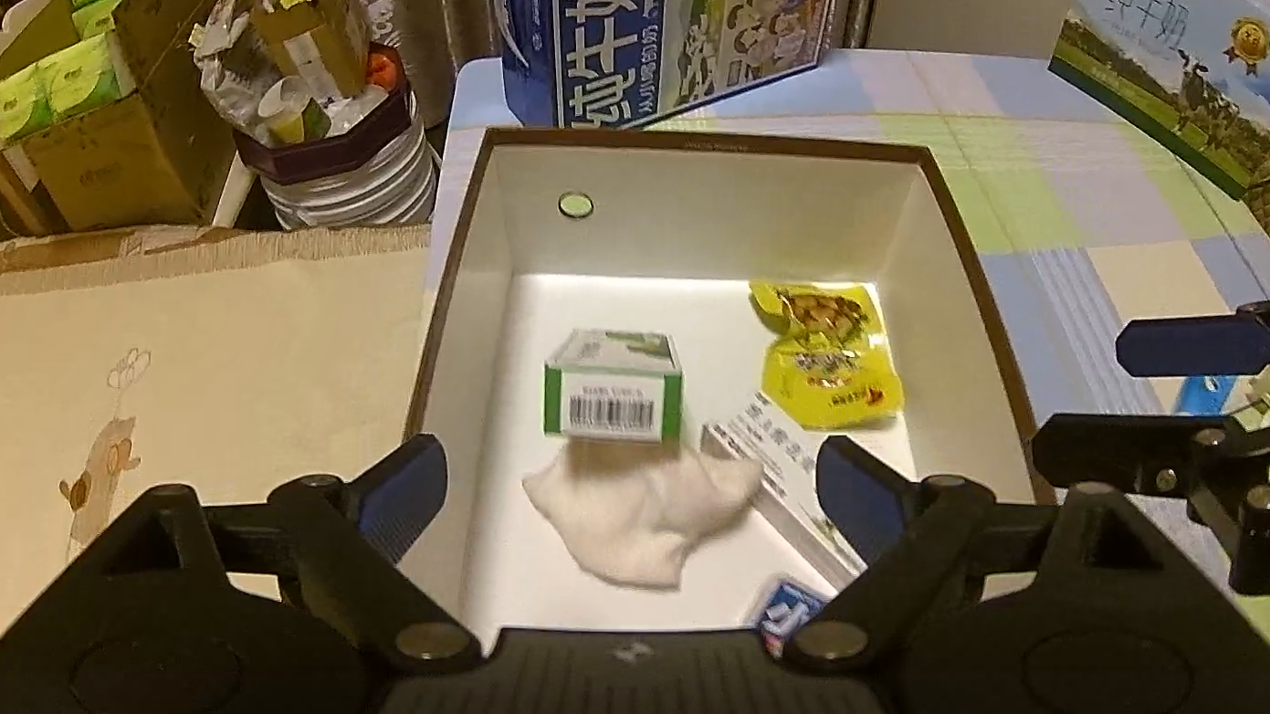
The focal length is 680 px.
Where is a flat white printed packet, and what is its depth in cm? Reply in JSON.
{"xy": [782, 487], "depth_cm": 30.9}
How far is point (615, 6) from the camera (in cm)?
43.3
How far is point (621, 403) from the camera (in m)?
0.265
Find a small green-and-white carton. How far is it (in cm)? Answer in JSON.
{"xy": [615, 386], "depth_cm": 26.5}
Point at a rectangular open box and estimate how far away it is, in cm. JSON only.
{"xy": [705, 144], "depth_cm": 34.7}
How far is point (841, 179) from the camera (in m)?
0.360
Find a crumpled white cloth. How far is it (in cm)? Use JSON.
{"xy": [641, 519], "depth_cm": 29.2}
